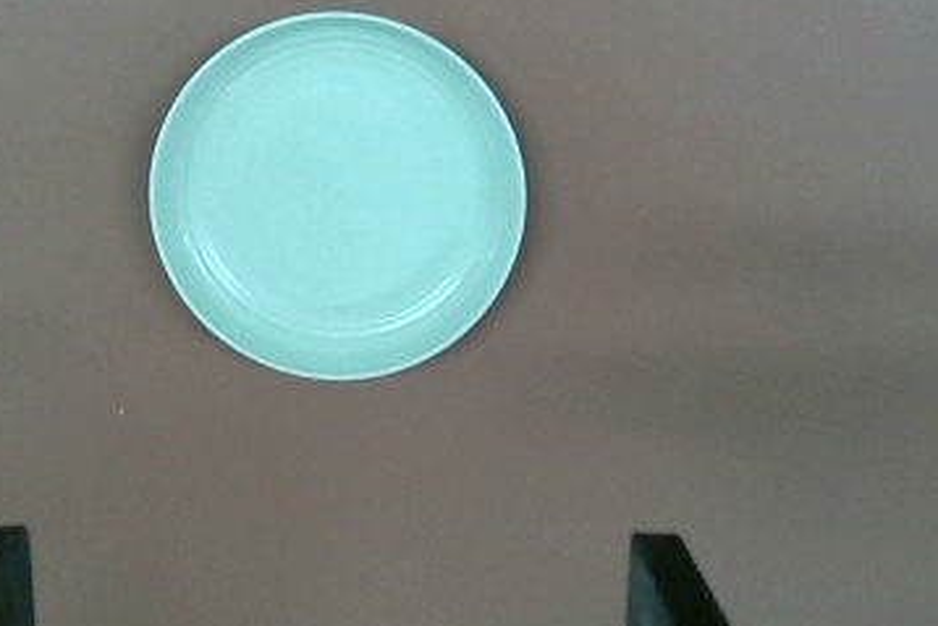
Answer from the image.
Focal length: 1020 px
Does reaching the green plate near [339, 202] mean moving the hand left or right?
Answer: left
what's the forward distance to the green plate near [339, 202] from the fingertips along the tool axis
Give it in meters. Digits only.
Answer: 0.396
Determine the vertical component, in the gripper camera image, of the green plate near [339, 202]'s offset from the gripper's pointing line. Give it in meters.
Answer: 0.006 up
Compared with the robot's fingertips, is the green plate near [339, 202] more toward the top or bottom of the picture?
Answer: top
